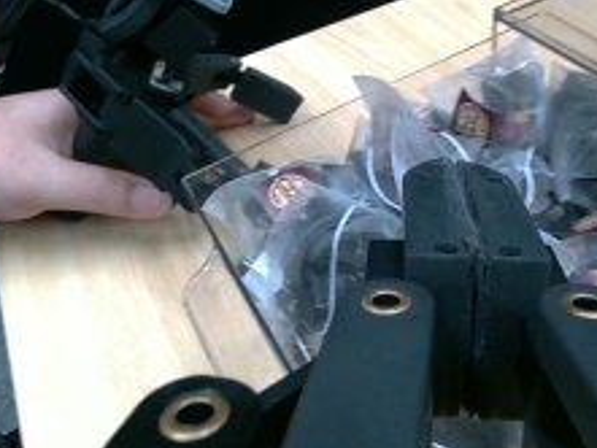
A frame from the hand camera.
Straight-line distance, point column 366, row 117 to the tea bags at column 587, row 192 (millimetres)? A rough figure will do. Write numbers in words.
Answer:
eighty-five millimetres
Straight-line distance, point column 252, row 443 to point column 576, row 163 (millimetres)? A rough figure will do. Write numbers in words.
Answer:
one hundred sixty-nine millimetres
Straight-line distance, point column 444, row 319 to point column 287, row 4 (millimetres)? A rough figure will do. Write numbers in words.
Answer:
one thousand one hundred fifty-one millimetres
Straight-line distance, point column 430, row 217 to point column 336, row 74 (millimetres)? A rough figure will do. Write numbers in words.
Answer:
three hundred forty-two millimetres
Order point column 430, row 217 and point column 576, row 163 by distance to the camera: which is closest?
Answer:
point column 430, row 217
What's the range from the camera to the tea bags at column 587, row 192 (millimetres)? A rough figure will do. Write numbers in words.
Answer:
one hundred ninety-four millimetres
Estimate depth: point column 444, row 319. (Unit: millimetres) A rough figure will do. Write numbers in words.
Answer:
eighty-three millimetres
